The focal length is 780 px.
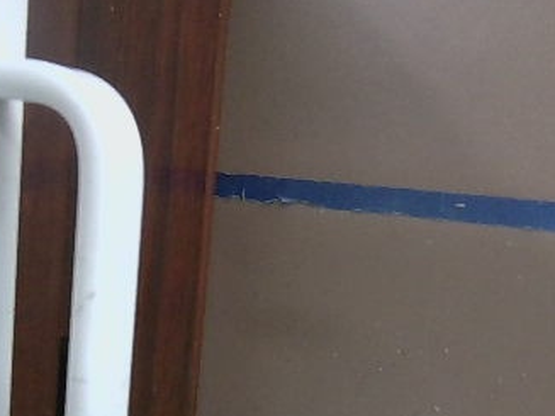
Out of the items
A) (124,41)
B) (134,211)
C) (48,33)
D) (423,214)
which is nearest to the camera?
(134,211)

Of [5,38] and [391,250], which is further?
[391,250]

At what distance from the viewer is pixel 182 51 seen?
0.839 ft

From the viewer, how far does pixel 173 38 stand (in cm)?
24.6

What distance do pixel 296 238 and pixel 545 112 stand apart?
9.5 cm

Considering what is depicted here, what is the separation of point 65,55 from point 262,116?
0.123m

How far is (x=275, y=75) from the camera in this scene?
29.5 centimetres

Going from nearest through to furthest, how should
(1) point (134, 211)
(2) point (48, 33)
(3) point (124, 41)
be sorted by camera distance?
(1) point (134, 211) → (2) point (48, 33) → (3) point (124, 41)

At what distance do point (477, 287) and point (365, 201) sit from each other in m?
0.049

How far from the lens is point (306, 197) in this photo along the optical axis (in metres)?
0.293

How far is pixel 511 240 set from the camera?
0.276m

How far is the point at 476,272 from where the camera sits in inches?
10.98

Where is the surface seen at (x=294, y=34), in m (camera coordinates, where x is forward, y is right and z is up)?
(0.293, 0.006, 0.063)

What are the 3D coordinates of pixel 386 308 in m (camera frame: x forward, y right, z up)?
(0.287, 0.039, -0.036)

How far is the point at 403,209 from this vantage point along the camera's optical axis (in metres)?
0.285

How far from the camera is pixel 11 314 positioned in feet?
0.527

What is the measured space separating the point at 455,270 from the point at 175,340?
10.2 centimetres

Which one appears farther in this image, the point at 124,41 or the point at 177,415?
the point at 177,415

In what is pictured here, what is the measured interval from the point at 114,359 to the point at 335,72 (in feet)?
0.572

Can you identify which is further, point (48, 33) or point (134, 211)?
point (48, 33)

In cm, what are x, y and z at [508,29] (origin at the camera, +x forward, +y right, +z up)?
(27.4, 7.6, 5.9)

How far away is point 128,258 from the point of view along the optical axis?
14.0cm
